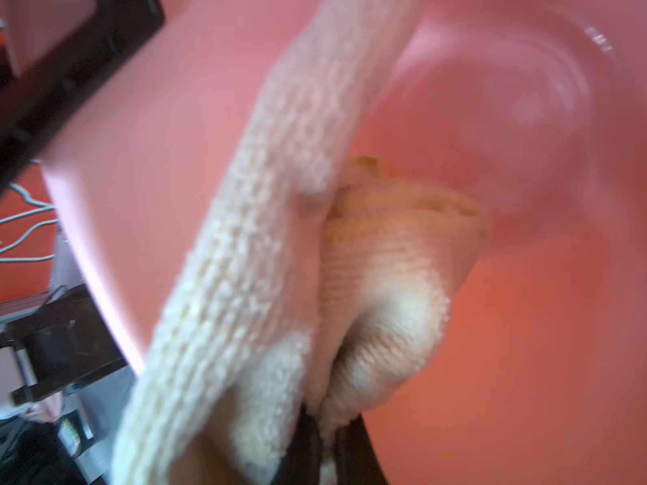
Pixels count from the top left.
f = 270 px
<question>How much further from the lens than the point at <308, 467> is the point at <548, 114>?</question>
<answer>10.5 cm</answer>
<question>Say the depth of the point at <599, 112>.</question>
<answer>15.5 cm</answer>
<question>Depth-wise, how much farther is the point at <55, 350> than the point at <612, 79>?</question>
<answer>10.4 cm</answer>
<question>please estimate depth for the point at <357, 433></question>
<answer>7.0 cm</answer>
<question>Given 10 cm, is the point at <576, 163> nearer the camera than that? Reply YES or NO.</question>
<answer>NO</answer>
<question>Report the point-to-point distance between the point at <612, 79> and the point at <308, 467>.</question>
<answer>23.5 cm</answer>
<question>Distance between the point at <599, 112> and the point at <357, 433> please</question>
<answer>21.2 cm</answer>
